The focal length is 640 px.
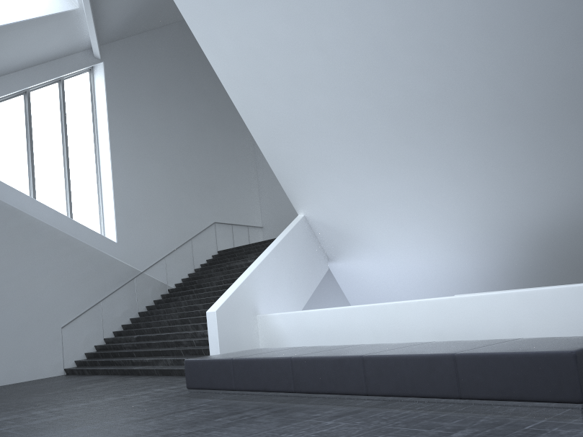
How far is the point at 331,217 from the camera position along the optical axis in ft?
56.4

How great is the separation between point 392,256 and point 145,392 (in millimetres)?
8462

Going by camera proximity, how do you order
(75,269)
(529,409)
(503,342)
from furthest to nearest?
1. (75,269)
2. (503,342)
3. (529,409)

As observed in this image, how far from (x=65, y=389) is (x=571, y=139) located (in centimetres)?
1046

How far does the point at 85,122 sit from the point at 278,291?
29.9 ft

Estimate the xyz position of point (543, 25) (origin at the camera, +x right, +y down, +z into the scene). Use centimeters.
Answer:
(354, -272, 923)

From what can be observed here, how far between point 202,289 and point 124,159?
5.00 m

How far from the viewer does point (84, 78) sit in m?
20.3

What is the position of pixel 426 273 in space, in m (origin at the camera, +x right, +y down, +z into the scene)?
(3.55, 1.44, 16.92)

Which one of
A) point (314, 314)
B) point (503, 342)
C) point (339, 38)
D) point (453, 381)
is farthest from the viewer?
point (314, 314)

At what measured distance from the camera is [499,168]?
12130mm

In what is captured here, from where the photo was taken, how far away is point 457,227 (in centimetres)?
1444

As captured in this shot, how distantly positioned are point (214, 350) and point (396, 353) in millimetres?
6054

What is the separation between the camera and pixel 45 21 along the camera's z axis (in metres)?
16.3

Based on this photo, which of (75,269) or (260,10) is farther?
(75,269)

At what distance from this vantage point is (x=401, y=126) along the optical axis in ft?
41.4

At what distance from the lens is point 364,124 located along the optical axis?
1318 centimetres

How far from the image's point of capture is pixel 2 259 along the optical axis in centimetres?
1593

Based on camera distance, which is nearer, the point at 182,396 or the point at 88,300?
the point at 182,396

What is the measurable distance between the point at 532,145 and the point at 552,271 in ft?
12.7

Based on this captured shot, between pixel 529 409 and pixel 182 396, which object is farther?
pixel 182 396

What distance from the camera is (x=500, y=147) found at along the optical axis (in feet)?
38.3

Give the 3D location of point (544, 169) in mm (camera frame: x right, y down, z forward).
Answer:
(4472, -865, 11540)
